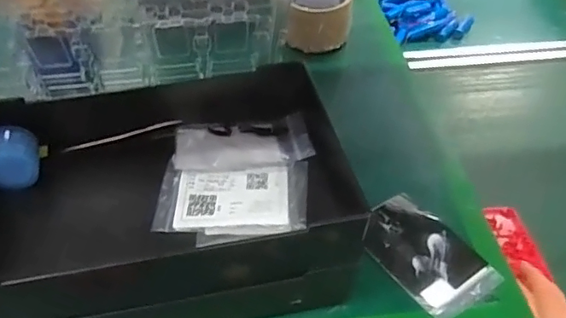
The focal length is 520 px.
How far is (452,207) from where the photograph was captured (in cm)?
45.1

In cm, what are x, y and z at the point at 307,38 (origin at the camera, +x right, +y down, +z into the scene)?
(2.8, -13.6, 59.6)

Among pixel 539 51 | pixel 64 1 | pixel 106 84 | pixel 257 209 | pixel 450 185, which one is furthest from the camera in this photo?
pixel 539 51

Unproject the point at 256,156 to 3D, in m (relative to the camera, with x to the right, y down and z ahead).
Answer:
(-0.021, -0.002, 0.398)

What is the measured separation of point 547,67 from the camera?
0.77 meters

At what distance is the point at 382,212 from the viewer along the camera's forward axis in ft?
1.46

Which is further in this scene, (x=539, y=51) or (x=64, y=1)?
(x=539, y=51)

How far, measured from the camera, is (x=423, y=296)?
39.2 cm

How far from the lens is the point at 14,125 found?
380 mm

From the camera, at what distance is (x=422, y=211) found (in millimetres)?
449

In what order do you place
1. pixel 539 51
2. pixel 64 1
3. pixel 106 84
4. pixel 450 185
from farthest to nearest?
1. pixel 539 51
2. pixel 450 185
3. pixel 106 84
4. pixel 64 1

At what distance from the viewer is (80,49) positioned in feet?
1.21

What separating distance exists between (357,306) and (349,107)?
212 millimetres

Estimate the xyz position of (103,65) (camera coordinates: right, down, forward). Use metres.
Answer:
(-0.135, -0.071, 0.387)

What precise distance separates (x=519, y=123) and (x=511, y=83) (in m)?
0.06

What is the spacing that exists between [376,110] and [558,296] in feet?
0.78

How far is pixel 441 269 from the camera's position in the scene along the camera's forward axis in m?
0.41

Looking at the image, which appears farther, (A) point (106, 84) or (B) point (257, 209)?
(A) point (106, 84)

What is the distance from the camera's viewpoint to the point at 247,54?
1.339 feet

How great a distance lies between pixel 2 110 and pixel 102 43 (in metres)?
0.09

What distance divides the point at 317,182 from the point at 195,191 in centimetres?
9.0

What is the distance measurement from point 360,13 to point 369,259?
0.38 metres
